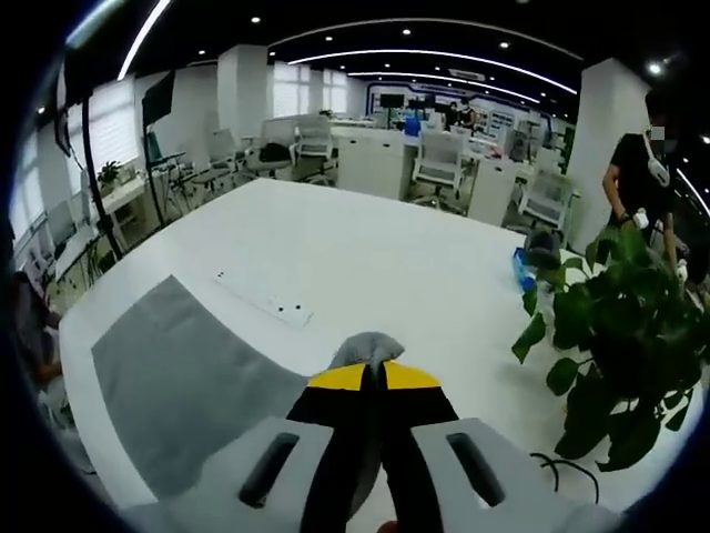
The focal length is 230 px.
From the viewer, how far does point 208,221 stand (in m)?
0.69

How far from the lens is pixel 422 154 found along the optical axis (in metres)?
2.25

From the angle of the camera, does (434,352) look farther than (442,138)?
No

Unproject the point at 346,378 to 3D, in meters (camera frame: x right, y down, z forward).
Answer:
(-0.009, 0.051, 0.092)

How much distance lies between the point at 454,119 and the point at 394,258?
560.3cm

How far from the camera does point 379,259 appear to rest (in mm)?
560

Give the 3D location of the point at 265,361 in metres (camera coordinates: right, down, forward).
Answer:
(-0.162, 0.161, 0.325)

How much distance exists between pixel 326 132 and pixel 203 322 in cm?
263.9

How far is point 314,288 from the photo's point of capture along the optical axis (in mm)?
470

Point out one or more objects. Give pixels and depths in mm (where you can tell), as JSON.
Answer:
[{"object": "towel", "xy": [372, 345], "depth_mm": 129}, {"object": "leafy plant", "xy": [605, 333]}, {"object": "white strip", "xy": [261, 298], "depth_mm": 434}, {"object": "white table", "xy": [367, 255], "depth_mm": 570}]

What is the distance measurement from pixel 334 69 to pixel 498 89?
185.07 inches

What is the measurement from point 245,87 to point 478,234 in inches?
180.16

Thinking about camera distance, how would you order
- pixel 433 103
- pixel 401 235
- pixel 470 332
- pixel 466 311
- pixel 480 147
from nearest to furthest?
pixel 470 332
pixel 466 311
pixel 401 235
pixel 480 147
pixel 433 103

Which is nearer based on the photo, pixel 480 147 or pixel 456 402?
pixel 456 402

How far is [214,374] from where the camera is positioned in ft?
0.94

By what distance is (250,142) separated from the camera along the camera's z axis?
3.05 m

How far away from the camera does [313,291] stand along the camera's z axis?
46.1 cm

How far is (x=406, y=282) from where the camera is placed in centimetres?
49.9
